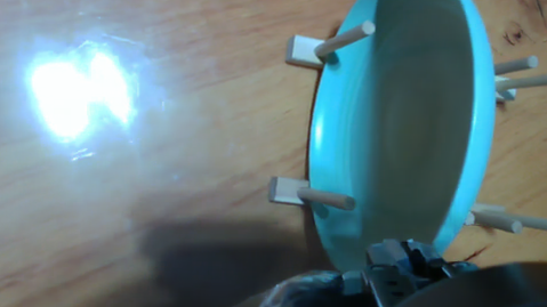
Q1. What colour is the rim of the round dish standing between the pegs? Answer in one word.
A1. Turquoise

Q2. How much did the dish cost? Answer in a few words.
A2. Can't tell from the photo.

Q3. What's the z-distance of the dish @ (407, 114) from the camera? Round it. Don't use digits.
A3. Thirty-four centimetres

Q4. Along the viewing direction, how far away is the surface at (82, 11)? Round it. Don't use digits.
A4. Thirty-eight centimetres

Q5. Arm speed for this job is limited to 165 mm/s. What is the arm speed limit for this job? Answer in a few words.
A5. 165 mm/s

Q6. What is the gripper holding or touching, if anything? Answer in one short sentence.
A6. The gripper is at the lower edge of the dish, but it isn't clear whether it is touching it.

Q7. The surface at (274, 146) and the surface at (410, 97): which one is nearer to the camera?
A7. The surface at (410, 97)

